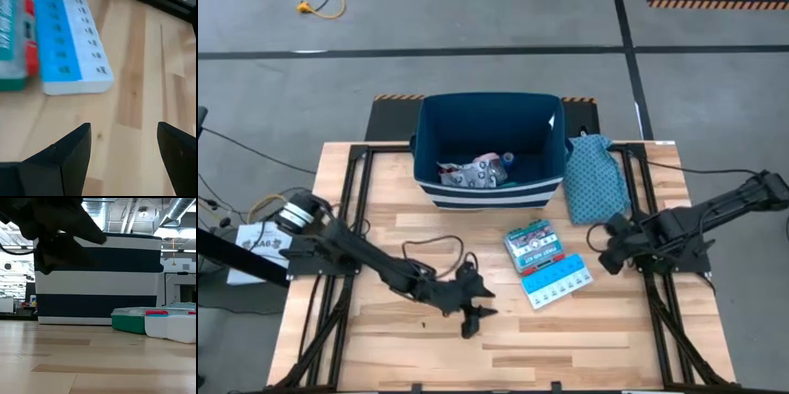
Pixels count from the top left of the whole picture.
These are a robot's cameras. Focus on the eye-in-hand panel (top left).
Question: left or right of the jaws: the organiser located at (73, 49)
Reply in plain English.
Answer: For alignment with the organiser located at (73, 49), the direction of travel is left.

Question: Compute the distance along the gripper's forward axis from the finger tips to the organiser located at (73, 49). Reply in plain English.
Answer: To be level with the organiser located at (73, 49), the gripper must still advance 155 mm.

